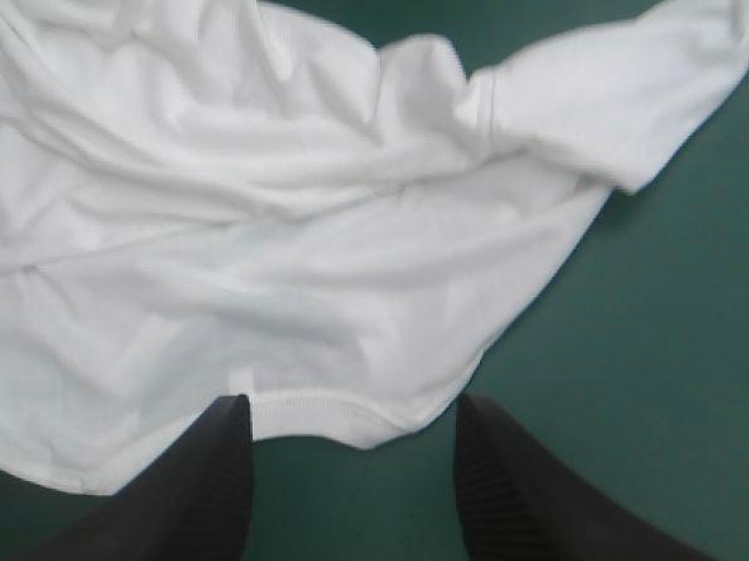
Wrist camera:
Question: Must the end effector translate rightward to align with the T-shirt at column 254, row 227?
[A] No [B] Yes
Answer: [A] No

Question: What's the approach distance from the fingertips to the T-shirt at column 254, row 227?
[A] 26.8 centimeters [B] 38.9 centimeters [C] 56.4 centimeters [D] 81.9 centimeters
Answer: [A] 26.8 centimeters

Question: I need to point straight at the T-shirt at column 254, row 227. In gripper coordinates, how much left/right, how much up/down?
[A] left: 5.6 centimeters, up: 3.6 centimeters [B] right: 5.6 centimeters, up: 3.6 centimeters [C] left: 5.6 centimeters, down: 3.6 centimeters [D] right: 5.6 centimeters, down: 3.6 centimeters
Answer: [C] left: 5.6 centimeters, down: 3.6 centimeters

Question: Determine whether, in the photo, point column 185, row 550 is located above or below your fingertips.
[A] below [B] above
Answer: [A] below

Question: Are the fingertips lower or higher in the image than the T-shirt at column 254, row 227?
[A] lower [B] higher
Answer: [A] lower

